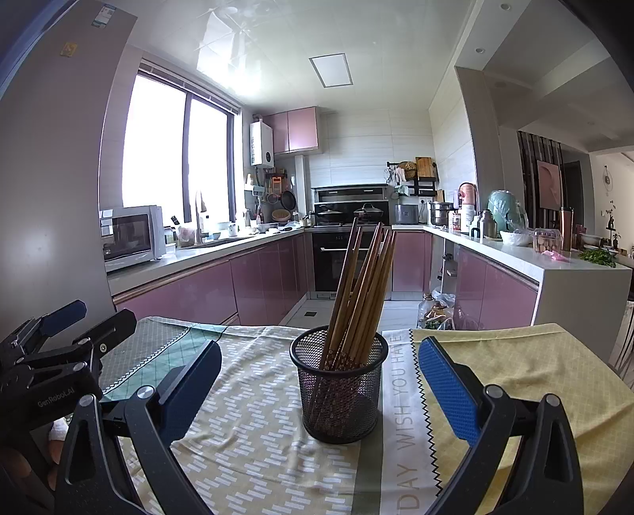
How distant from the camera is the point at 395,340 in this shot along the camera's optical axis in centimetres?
38.4

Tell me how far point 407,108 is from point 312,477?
11.107ft

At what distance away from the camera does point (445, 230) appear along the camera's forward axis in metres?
1.55

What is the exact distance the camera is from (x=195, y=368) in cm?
8.4

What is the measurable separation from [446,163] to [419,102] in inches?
34.56

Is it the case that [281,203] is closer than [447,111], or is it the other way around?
[447,111]

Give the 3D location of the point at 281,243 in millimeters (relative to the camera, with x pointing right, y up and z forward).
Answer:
(-322, 261, 2065)

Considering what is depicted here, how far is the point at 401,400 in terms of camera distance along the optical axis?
25.2 cm

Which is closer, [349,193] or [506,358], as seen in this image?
[506,358]

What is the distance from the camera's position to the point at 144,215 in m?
0.84

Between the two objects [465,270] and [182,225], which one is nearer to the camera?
[465,270]

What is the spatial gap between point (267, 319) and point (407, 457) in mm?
1641

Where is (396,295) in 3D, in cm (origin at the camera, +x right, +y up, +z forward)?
(83.1, -22.6, 251.0)

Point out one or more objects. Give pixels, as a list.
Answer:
- black mesh holder (338, 386)

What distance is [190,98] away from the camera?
151.7 cm

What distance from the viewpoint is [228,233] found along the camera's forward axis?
2.06 metres

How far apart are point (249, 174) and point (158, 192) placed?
1.16 m

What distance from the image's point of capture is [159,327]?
1.508 ft
